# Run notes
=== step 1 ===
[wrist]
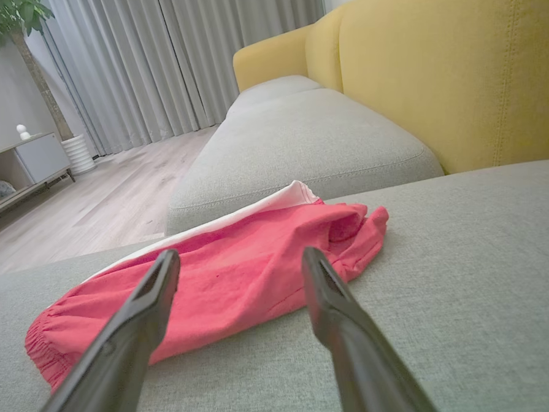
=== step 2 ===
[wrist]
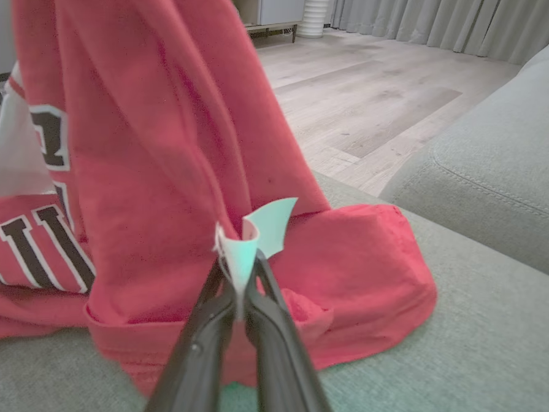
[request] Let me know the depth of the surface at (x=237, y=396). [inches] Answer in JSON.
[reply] {"answer_in": 4.4}
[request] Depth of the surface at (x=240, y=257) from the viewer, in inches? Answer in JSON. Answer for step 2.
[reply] {"answer_in": 3.3}
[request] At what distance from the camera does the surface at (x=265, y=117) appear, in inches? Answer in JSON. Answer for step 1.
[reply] {"answer_in": 40.8}
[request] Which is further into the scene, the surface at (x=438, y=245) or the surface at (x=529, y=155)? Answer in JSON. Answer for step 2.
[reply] {"answer": "surface at (x=529, y=155)"}
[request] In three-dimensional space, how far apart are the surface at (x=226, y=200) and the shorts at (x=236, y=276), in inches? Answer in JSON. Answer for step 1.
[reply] {"answer_in": 14.9}
